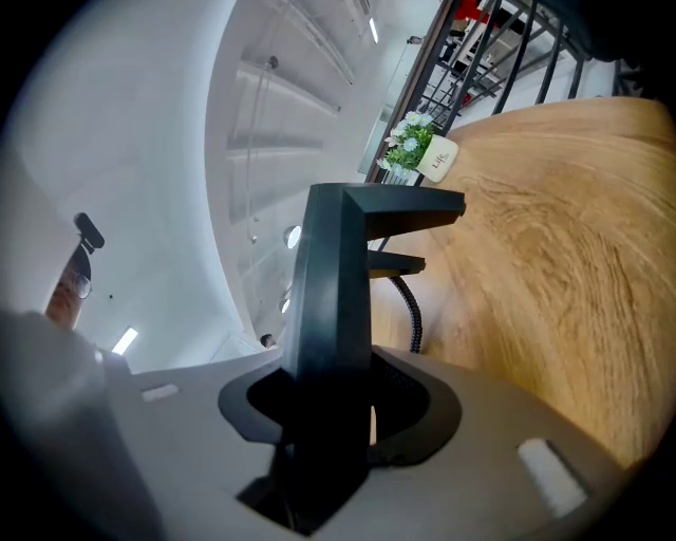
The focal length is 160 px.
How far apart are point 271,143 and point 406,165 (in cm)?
366.7

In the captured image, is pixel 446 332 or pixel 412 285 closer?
pixel 446 332

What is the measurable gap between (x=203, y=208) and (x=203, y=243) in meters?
0.394

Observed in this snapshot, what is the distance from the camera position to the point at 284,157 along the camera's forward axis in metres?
3.209

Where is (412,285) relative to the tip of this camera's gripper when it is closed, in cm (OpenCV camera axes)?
(21.2, -1.0, 31.5)

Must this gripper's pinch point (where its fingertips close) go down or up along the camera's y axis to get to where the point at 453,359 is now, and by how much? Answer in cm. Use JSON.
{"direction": "down", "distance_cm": 7.8}

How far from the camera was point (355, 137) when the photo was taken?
4.263 meters

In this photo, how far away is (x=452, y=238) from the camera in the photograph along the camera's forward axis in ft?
1.044

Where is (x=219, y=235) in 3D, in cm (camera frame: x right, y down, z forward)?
(-99.7, -29.3, 113.2)

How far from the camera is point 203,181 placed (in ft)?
2.617

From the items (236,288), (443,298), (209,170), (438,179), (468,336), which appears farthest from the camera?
(236,288)

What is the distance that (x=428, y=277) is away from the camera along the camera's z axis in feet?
1.179

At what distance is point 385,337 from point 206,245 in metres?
1.588

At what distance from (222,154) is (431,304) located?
1.391 meters

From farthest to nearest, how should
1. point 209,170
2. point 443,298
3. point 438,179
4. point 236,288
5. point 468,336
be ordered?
point 236,288 > point 209,170 > point 438,179 > point 443,298 > point 468,336

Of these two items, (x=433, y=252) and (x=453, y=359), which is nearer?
(x=453, y=359)

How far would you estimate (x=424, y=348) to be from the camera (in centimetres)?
26.0

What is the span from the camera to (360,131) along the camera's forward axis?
4.089 metres

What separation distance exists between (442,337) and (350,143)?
19.673ft

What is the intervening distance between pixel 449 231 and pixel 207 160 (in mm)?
1315

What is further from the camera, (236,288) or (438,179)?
(236,288)

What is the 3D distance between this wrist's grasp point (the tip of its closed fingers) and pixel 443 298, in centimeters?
26.9

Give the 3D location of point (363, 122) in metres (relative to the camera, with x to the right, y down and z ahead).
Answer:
(0.769, -4.596, 3.864)

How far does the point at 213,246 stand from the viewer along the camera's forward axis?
45.95 inches

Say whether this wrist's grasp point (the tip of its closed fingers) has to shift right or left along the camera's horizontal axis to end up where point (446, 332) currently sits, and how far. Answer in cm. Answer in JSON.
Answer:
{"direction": "right", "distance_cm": 18.7}

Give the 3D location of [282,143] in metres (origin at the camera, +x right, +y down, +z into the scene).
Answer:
(-1.279, -2.882, 2.945)

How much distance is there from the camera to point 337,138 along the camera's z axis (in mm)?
4418
